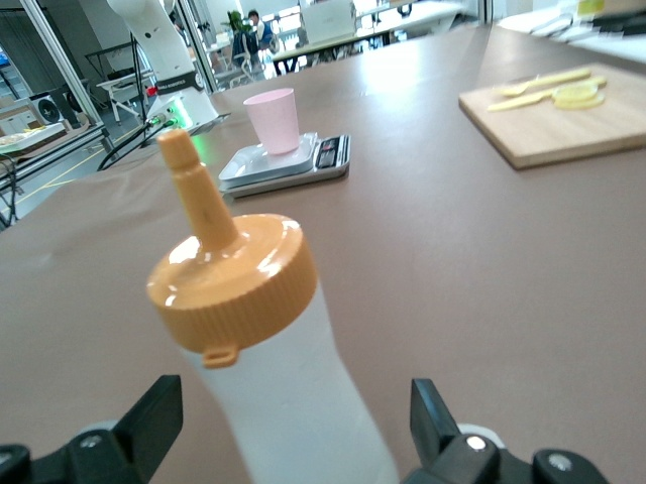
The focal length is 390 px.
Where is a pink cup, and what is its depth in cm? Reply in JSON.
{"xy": [273, 108], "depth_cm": 55.9}
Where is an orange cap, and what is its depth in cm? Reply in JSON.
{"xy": [234, 284], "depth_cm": 10.7}
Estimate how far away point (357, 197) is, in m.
0.50
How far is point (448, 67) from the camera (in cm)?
103.3
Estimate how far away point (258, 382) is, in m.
0.12
